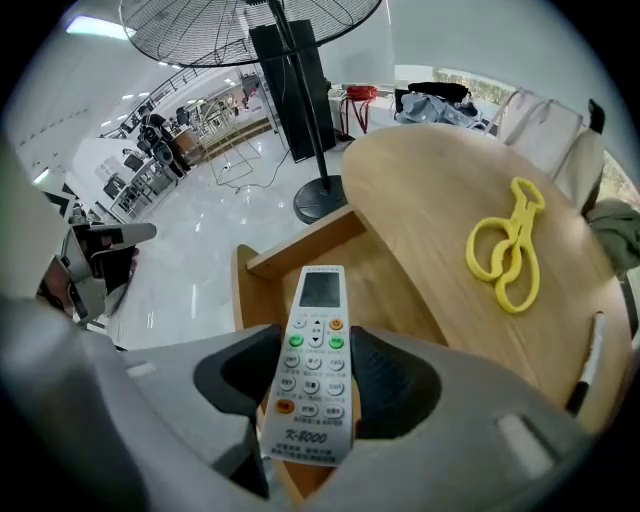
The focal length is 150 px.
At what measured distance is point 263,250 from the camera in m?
0.738

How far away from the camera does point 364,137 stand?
234 millimetres

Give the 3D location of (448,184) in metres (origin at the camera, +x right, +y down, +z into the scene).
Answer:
(0.154, -0.080, 0.134)

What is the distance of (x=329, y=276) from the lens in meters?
0.122

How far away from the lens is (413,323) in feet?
0.539

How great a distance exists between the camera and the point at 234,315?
0.172 m

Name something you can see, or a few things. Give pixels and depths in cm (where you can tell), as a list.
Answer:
- white remote control (316, 351): 8.4 cm
- black-and-white marker pen (593, 357)
- open wooden drawer (262, 261): 21.7 cm
- oval wooden table (419, 190): 13.8 cm

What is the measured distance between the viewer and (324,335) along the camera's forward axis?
0.092 metres

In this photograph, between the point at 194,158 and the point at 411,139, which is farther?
the point at 194,158

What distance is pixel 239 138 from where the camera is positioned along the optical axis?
204.3 centimetres

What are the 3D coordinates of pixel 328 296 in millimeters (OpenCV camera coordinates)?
(9, 33, 110)

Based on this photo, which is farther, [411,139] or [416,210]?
[411,139]

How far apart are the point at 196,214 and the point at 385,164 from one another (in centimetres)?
159.4

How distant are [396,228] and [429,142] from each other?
0.731ft

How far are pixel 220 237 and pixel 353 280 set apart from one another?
97.1cm

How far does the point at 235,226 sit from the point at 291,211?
1.299 ft

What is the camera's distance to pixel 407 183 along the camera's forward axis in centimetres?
14.7

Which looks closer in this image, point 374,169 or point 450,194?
point 450,194
